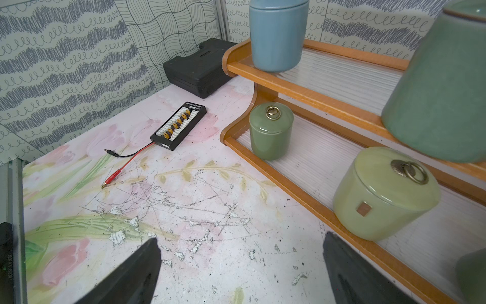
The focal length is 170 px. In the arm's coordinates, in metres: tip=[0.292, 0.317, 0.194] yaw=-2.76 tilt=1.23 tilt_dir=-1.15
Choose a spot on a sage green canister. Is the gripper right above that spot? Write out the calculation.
Sage green canister: pixel (434, 111)
Going straight down, the gripper lands at: (253, 290)
Gap right in the image ≈ 0.140 m
Gap up in the image ≈ 0.074 m
Image right, in the arm's axes = (cos(yaw), sin(yaw)) = (cos(-2.76), sin(-2.76)) = (-0.928, -0.372)
Image up, in the arm's axes = (-sin(yaw), cos(yaw)) = (0.372, -0.928)
Move = gap right × image right + gap up × image up = 0.140 × (-0.928, -0.372) + 0.074 × (0.372, -0.928) = (-0.102, -0.121) m
Target = tip + move = (0.292, 0.317) + (-0.102, -0.121) = (0.190, 0.196) m
Length of the move = √((-0.102)² + (-0.121)²) = 0.158 m
Lined up (within 0.02 m)? 0.158 ≥ 0.02, so no
